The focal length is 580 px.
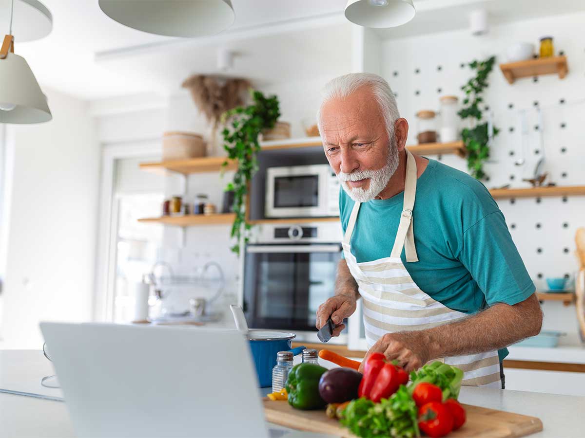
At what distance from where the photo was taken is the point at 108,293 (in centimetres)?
492

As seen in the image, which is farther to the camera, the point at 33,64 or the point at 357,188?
the point at 33,64

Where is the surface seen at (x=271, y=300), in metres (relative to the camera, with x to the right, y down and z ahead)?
(-0.12, 0.46, 3.29)

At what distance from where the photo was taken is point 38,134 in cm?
446

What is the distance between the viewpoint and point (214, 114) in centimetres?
401

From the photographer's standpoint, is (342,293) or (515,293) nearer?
(515,293)

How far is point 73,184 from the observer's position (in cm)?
480

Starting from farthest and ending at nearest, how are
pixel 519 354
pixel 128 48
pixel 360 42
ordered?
pixel 128 48 → pixel 360 42 → pixel 519 354

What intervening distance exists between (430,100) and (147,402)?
284 centimetres

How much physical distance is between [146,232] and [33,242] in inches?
35.3

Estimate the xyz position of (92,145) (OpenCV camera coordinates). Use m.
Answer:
(-1.73, -0.63, 4.99)

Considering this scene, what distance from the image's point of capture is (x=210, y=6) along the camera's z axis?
1449 mm

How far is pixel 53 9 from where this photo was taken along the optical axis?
3.24 meters

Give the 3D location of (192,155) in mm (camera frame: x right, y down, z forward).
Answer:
(-680, -437, 3943)

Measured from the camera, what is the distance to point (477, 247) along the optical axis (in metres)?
1.37

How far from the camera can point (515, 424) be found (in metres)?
0.90

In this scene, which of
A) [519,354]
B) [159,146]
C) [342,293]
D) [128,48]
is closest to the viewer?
[342,293]

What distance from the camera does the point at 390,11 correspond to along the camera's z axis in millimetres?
1803

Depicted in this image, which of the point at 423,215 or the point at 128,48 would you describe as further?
the point at 128,48

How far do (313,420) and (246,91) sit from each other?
11.3 ft

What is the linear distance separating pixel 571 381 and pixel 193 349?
2333 mm

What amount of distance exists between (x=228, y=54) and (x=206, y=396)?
3.12m

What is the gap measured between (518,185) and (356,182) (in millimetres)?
1796
